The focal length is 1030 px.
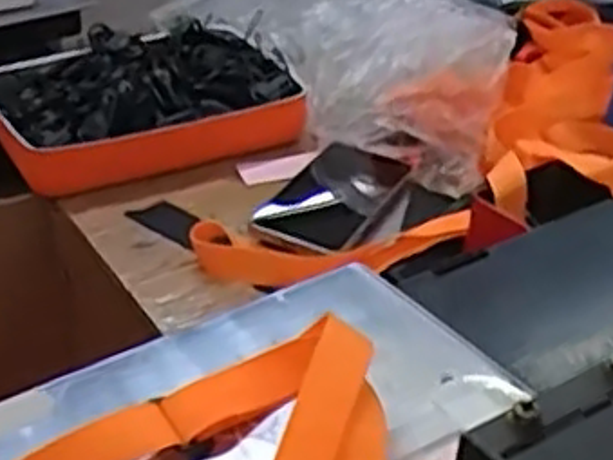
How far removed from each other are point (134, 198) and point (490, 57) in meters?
0.317

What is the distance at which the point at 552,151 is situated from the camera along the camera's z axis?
0.834 m

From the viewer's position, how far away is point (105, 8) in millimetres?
1045

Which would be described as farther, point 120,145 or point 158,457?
point 120,145

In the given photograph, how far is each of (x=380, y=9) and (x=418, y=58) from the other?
0.389ft

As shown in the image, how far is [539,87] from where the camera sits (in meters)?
0.902

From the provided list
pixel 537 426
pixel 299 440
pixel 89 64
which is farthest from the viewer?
pixel 89 64

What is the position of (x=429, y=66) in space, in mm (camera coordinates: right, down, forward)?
(102, -138, 887)

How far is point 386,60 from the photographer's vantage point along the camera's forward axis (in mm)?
889

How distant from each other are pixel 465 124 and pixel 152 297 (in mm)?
309

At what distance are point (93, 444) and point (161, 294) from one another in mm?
286

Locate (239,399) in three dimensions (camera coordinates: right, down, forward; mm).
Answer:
(-32, 80, 490)

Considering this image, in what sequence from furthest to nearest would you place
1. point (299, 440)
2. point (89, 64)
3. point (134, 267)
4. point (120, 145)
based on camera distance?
1. point (89, 64)
2. point (120, 145)
3. point (134, 267)
4. point (299, 440)

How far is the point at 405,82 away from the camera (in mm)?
883

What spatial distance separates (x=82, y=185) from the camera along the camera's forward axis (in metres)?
0.823

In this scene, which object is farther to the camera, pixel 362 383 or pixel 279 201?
pixel 279 201

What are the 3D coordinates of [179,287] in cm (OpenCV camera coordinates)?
(-9.2, 4.1, 74.4)

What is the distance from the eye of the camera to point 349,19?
0.945m

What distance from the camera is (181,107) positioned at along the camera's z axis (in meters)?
0.875

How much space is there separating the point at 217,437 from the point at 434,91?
474 millimetres

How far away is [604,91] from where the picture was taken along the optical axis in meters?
0.902

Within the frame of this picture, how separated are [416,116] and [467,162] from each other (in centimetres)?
5.5

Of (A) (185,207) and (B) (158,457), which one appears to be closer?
(B) (158,457)
